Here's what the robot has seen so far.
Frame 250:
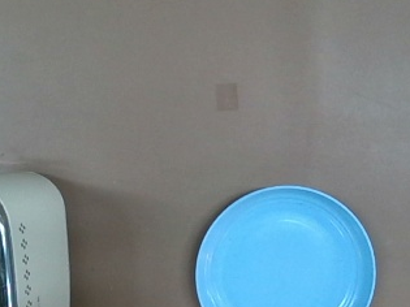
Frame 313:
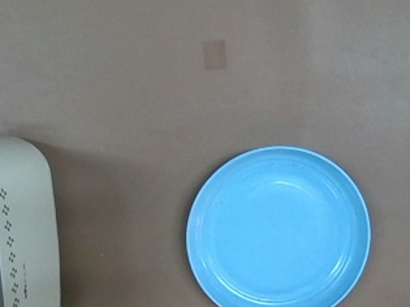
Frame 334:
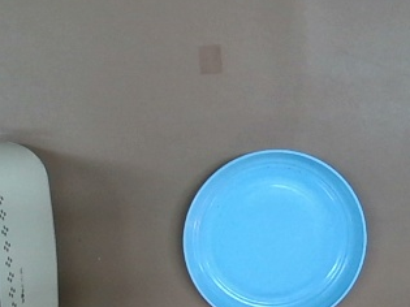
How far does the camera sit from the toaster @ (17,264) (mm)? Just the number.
427

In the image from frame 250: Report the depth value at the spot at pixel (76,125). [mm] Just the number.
565

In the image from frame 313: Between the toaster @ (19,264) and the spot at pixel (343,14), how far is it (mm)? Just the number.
407

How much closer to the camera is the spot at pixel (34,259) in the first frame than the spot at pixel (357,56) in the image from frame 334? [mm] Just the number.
122

